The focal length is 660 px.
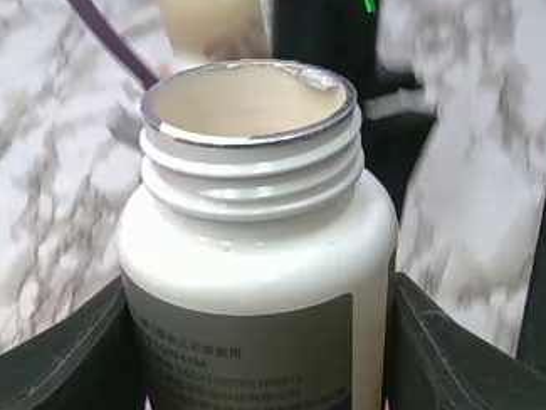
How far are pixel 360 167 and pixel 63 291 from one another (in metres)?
0.412

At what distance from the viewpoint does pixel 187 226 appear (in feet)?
0.338

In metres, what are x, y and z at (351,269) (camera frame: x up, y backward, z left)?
(-0.010, -0.104, -0.013)

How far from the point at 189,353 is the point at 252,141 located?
37 millimetres

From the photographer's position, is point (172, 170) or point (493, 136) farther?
point (493, 136)

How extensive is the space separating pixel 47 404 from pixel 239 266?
0.032m

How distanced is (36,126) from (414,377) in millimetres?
566

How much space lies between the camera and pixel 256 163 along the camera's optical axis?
9.5cm

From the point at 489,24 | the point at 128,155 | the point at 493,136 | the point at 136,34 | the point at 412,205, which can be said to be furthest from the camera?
the point at 136,34

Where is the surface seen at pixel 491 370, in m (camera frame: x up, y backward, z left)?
(-0.023, -0.088, -0.030)

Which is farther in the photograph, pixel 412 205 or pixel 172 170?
pixel 412 205

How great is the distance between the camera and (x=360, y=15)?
30.4cm

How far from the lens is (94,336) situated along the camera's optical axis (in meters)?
0.108

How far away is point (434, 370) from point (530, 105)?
0.487 metres

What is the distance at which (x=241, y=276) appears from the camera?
9.9 centimetres

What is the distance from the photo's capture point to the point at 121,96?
2.010 ft

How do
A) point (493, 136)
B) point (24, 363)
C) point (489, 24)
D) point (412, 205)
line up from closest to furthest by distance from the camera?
point (24, 363)
point (412, 205)
point (493, 136)
point (489, 24)

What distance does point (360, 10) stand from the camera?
0.995 ft

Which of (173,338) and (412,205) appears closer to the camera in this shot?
(173,338)

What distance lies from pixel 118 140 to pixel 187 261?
491 mm

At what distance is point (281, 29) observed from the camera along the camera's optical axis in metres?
0.314

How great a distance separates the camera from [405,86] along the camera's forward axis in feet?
1.108

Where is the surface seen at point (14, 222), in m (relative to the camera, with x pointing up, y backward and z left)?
(-0.014, -0.532, 0.206)
